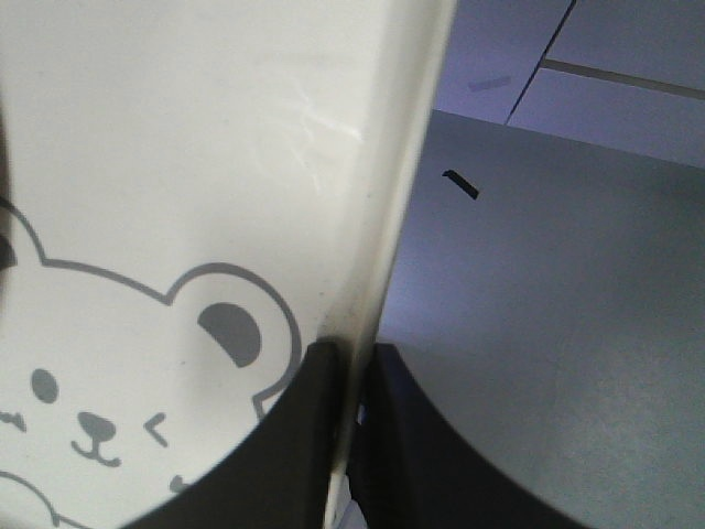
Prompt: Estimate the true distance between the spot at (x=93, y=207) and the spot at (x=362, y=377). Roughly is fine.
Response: 3 inches

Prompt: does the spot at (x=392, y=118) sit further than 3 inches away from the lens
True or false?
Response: True

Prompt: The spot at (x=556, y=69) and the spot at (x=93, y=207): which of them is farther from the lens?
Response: The spot at (x=556, y=69)

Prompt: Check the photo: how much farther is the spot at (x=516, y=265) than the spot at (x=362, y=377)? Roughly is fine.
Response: 39 inches

